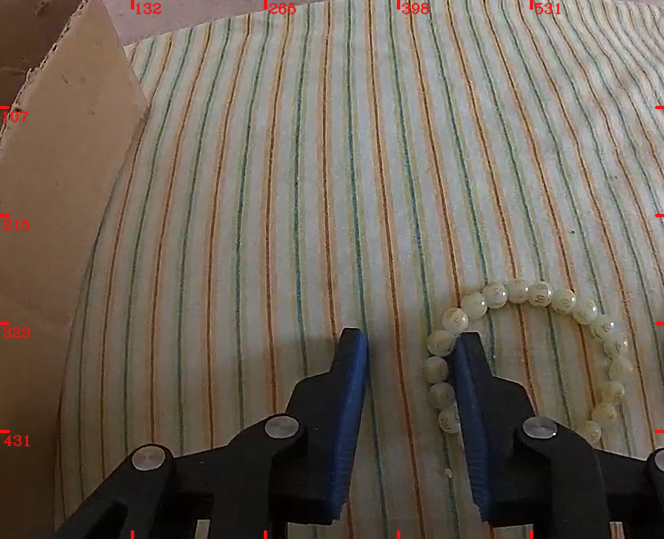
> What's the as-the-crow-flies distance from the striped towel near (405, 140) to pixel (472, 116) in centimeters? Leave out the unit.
2.9
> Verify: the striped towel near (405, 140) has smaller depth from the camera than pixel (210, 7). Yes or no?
yes
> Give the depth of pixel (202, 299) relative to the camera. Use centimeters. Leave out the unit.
13.2
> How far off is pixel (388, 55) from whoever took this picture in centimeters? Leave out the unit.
16.6
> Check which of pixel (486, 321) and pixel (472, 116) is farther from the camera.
pixel (472, 116)
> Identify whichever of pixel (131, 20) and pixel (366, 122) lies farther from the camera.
pixel (131, 20)
